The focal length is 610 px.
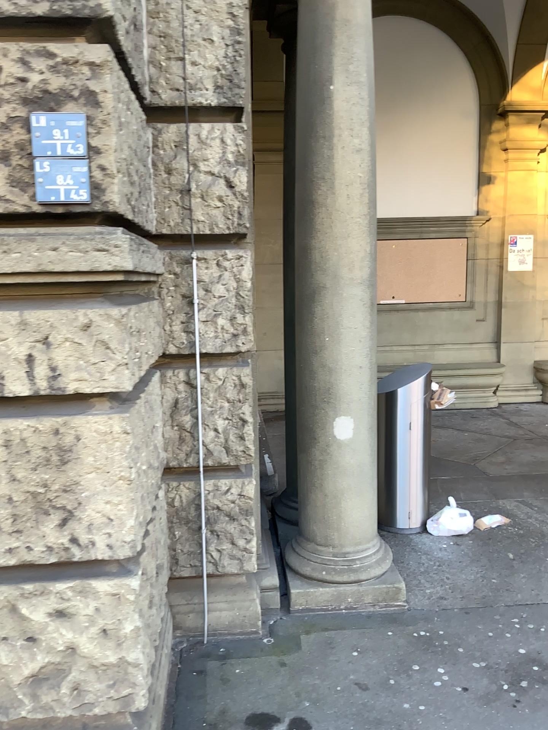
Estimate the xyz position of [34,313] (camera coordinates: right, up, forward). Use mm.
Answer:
(-666, 121, 1693)

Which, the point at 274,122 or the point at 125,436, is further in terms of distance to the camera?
the point at 274,122

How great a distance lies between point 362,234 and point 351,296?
0.30 metres

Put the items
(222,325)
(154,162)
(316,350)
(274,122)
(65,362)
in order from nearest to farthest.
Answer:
(65,362), (154,162), (222,325), (316,350), (274,122)

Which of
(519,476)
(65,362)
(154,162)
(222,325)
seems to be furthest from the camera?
(519,476)

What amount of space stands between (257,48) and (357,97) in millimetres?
1090

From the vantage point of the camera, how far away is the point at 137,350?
5.82 feet

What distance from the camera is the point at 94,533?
180 cm

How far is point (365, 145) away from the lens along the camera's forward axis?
2.85m

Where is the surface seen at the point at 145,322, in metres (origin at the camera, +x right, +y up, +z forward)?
(-0.39, 0.11, 1.86)

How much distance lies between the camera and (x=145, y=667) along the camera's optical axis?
1.90 meters

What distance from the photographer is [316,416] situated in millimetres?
2984

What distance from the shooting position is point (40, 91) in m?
1.63

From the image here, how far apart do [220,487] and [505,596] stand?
156 cm

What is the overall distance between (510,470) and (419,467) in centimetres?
134

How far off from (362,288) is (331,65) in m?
1.01

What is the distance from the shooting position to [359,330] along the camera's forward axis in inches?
115

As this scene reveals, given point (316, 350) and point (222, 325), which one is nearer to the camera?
point (222, 325)

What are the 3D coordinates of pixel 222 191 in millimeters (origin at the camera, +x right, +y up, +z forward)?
(-210, 694, 2533)

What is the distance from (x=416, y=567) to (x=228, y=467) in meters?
1.37

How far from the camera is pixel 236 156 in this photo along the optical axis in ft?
8.24

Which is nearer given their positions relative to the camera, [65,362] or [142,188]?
[65,362]

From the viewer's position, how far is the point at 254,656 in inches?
102
